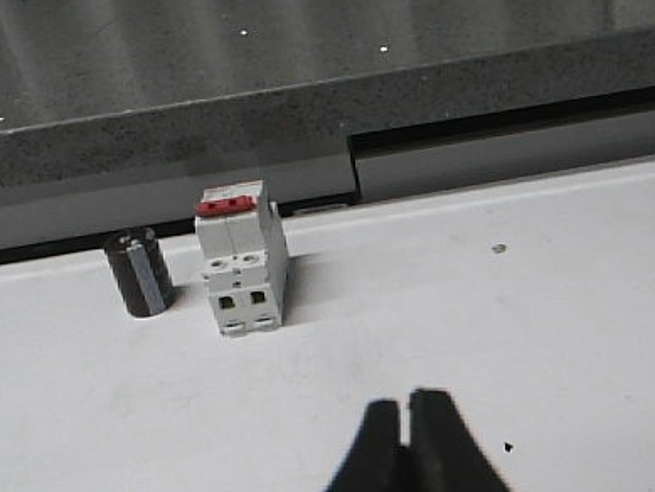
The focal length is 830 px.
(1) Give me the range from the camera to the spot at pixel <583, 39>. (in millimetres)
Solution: about 508 mm
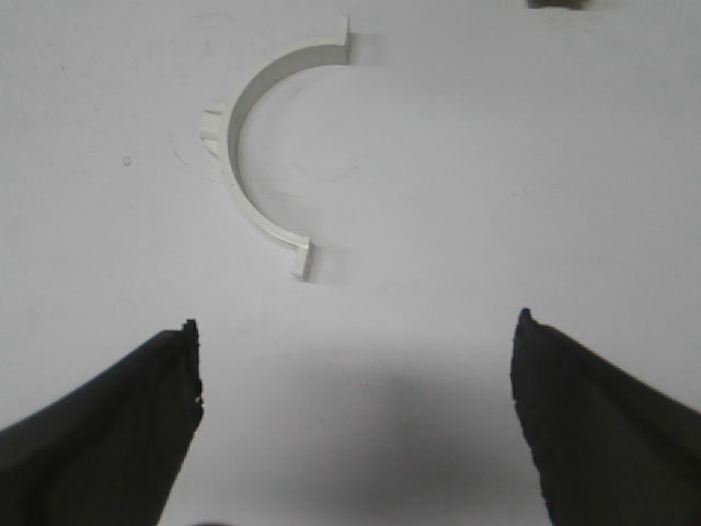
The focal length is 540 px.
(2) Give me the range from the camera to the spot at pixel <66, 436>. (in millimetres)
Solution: about 71 mm
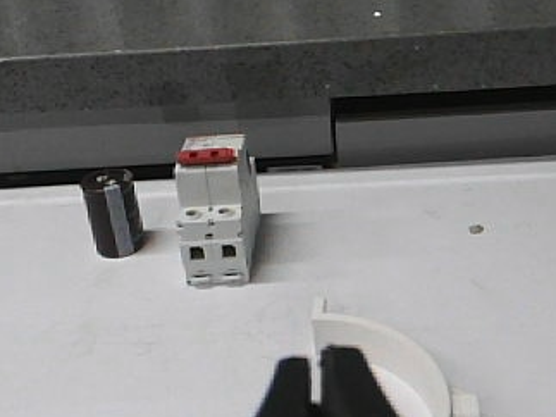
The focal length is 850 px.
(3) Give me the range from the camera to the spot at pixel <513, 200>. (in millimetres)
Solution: about 524 mm
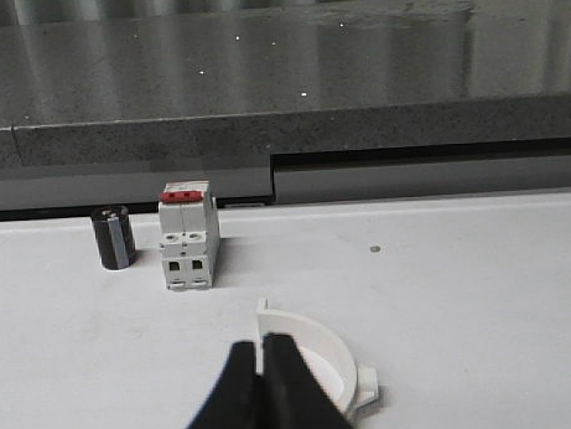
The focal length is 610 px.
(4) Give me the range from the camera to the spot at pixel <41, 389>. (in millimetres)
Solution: about 378 mm
